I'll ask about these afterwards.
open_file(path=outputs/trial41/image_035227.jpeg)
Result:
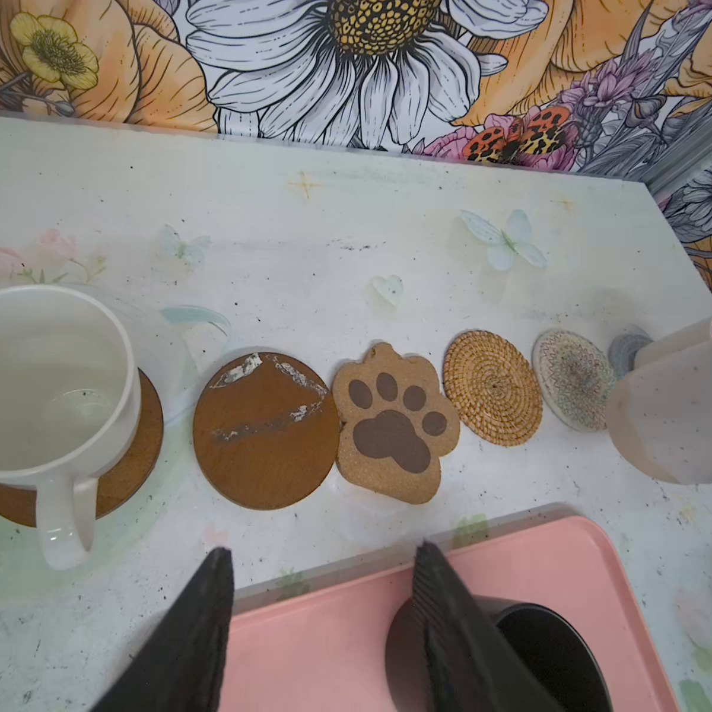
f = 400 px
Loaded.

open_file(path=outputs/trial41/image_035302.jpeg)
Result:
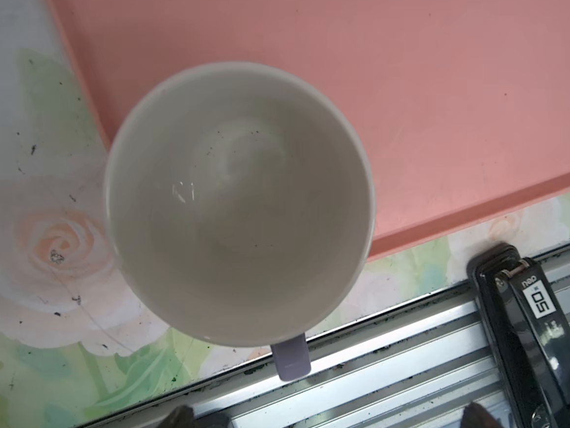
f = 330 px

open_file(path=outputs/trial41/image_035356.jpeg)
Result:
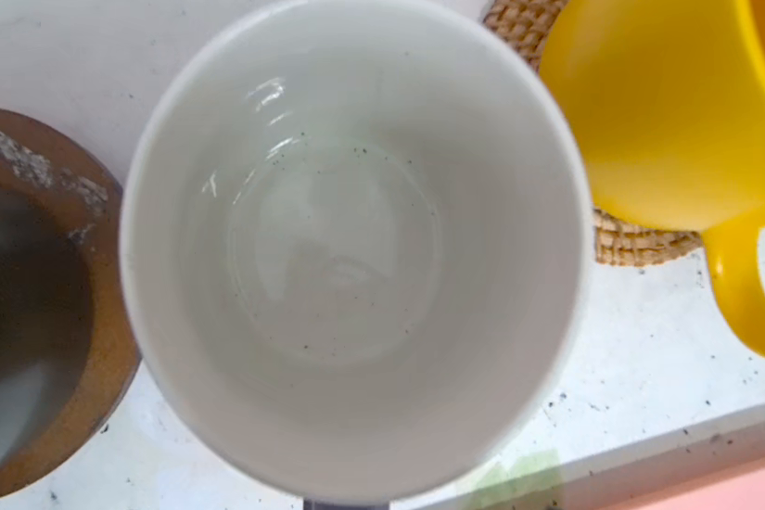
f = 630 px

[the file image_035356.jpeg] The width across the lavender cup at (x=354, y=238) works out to 85 millimeters.
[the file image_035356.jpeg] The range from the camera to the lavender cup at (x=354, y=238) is 200 millimeters.
